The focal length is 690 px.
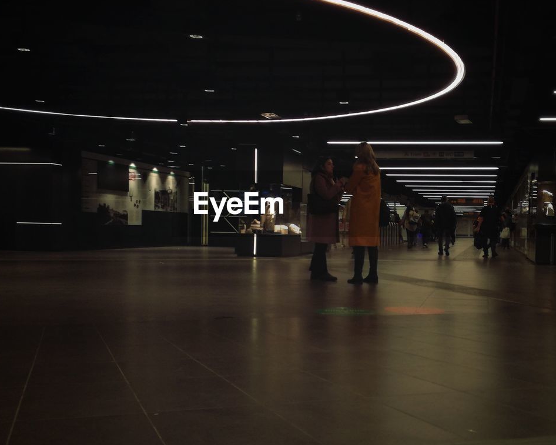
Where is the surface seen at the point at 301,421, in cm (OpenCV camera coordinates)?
(10, 81, 286)

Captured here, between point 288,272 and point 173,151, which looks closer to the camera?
point 288,272

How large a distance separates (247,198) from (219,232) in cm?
919

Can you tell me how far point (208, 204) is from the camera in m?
21.3

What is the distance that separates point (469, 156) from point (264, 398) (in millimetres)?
24816

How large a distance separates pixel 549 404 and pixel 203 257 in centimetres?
1556

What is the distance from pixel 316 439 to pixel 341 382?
0.98 m

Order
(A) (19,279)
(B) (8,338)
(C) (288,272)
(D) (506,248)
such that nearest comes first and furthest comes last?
1. (B) (8,338)
2. (A) (19,279)
3. (C) (288,272)
4. (D) (506,248)

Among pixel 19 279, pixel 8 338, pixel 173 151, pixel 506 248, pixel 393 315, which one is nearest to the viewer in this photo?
pixel 8 338

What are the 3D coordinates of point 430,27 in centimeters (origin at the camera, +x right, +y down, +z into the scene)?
(207, -265, 930)

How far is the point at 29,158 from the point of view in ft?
72.4

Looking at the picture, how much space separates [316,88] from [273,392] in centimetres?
1481

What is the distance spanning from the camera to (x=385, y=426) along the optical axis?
2787 mm

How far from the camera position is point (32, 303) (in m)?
7.03

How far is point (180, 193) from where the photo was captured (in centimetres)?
3483

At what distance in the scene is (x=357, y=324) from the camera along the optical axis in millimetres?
5707

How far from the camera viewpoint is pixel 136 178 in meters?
29.8

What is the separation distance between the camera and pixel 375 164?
376 inches

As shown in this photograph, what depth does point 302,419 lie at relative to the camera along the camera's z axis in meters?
2.88

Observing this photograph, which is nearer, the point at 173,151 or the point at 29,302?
the point at 29,302

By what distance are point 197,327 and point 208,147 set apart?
77.0ft

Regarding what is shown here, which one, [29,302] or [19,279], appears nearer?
[29,302]

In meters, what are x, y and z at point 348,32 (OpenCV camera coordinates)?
(1.01, -2.73, 9.83)
